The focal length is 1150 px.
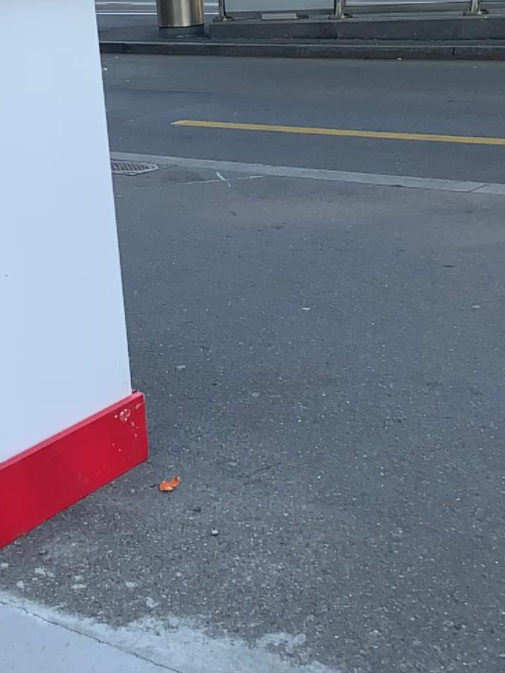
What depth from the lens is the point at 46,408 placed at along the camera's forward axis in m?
2.11

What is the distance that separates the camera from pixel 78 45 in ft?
6.66

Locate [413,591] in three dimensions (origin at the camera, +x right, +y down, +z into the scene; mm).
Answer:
(258, 409, 1861)

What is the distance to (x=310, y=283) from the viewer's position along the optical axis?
3.59m

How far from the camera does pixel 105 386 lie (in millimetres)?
2256

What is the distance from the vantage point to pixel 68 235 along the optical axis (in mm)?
2100

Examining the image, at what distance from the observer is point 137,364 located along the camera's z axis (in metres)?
2.96

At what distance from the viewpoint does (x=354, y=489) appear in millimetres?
2233

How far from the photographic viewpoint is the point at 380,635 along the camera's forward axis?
5.73ft

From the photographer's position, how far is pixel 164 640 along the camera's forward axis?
1.76 metres
